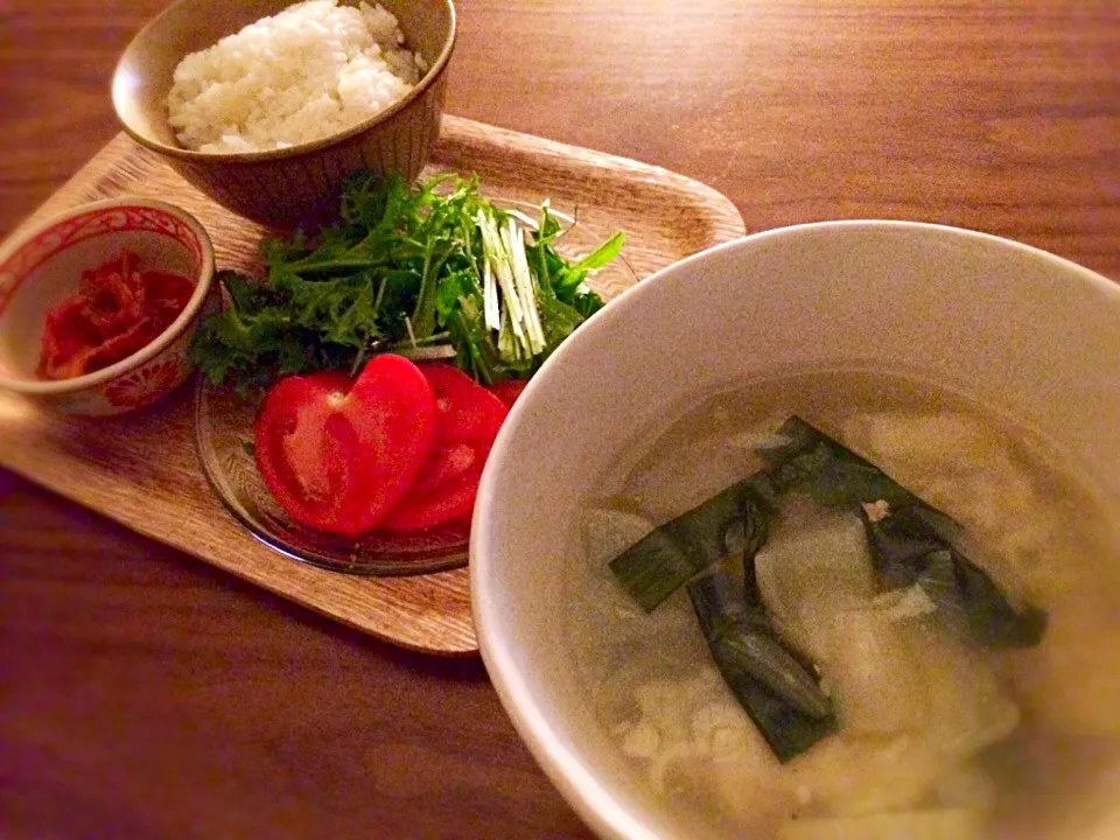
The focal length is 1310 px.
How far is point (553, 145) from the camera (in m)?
0.565
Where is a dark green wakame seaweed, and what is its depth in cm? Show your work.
Location: (761, 670)
Endpoints: (698, 579), (812, 744)
Apparent size = √((812 − 698)² + (744 − 579)²) = 201 px
Real size ≈ 5.2 cm
Depth = focal length × real size ÷ apparent size = 1310 × 5.2 ÷ 201 = 33.9 cm
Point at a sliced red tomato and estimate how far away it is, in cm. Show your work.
Location: (347, 443)
Endpoints: (272, 492), (431, 387)
Apparent size = √((431 − 272)² + (492 − 387)²) = 191 px
Real size ≈ 6.7 cm
Depth = focal length × real size ÷ apparent size = 1310 × 6.7 ÷ 191 = 46.0 cm
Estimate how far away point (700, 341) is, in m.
0.356
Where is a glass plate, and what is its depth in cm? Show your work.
Location: (321, 546)
Endpoints: (244, 525), (632, 273)
Apparent size = √((632 − 244)² + (525 − 273)²) = 463 px
Real size ≈ 16.2 cm
Depth = focal length × real size ÷ apparent size = 1310 × 16.2 ÷ 463 = 45.8 cm
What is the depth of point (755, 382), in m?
0.372
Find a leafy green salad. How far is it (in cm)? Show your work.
Location: (406, 289)
Endpoints: (203, 324), (616, 254)
Apparent size = √((616 − 203)² + (324 − 254)²) = 419 px
Real size ≈ 16.2 cm
Depth = focal length × real size ÷ apparent size = 1310 × 16.2 ÷ 419 = 50.6 cm
